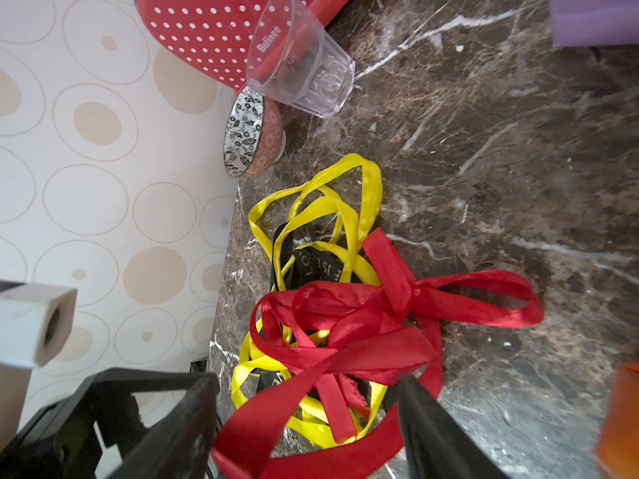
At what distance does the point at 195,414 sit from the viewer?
0.076m

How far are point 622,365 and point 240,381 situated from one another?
0.322 m

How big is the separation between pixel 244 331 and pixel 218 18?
0.386 meters

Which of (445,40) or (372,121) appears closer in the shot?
(445,40)

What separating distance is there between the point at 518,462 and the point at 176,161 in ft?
1.800

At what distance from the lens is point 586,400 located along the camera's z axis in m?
0.142

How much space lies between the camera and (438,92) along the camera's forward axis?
0.708 ft

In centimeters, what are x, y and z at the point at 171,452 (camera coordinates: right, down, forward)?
(-3.6, 4.9, 6.4)

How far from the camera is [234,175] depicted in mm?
359

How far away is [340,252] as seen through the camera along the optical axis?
250mm

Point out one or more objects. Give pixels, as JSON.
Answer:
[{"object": "clear glass", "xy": [298, 71]}]

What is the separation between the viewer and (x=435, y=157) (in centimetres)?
21.2

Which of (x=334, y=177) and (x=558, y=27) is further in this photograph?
(x=334, y=177)

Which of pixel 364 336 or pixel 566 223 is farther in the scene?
pixel 364 336

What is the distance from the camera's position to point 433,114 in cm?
21.7

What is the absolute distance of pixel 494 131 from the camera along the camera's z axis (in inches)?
7.26

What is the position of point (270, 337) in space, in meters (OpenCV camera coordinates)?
(-0.053, 0.097, 0.283)

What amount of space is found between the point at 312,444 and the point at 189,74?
55.1 cm
